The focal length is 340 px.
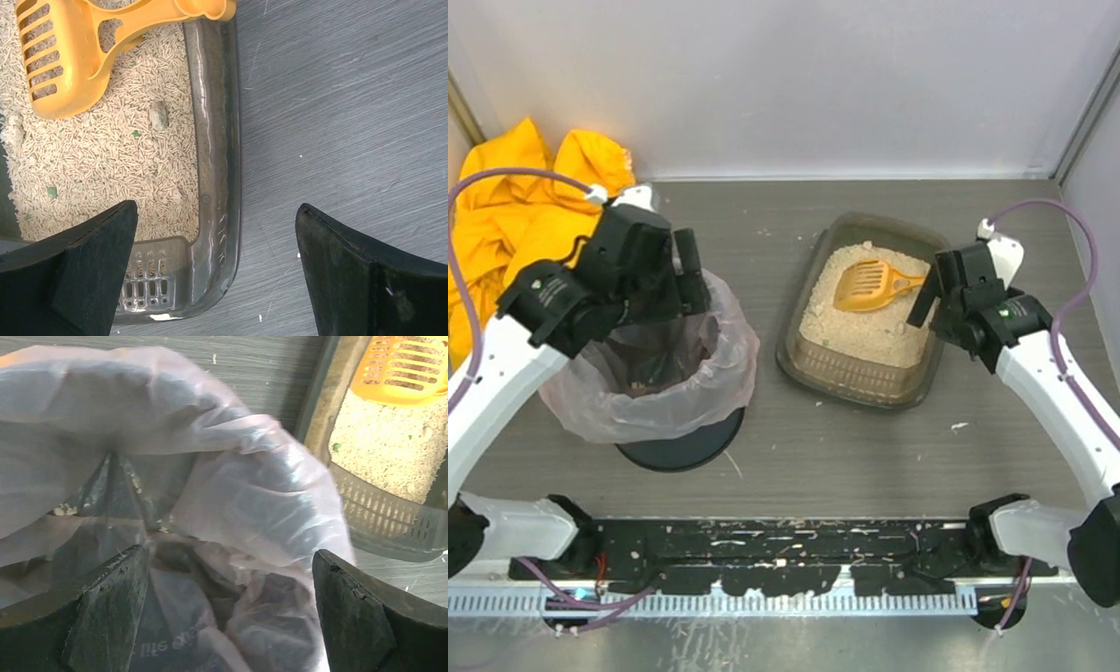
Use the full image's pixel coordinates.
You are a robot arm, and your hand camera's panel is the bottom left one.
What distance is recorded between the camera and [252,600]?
0.770 feet

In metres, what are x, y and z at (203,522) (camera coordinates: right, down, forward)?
(-0.012, 0.011, 0.209)

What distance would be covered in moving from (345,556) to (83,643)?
123 millimetres

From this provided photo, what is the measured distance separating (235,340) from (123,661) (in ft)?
1.288

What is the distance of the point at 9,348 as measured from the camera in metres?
0.362

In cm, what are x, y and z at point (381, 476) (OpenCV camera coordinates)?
(21.2, -3.7, 45.6)

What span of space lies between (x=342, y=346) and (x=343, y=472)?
0.138 metres

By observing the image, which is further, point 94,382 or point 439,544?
point 439,544

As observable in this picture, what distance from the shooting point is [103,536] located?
0.355m

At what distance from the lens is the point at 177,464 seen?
0.255 m

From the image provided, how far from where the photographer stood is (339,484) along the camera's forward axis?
1.260 feet

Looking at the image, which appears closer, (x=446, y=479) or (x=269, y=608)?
(x=269, y=608)

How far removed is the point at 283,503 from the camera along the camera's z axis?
16.2 centimetres

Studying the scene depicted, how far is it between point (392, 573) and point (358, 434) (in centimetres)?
21.4

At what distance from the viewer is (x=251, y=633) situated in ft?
0.708

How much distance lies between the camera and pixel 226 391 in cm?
15.7

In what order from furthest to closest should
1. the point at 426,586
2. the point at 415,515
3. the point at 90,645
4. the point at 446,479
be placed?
the point at 426,586
the point at 446,479
the point at 415,515
the point at 90,645
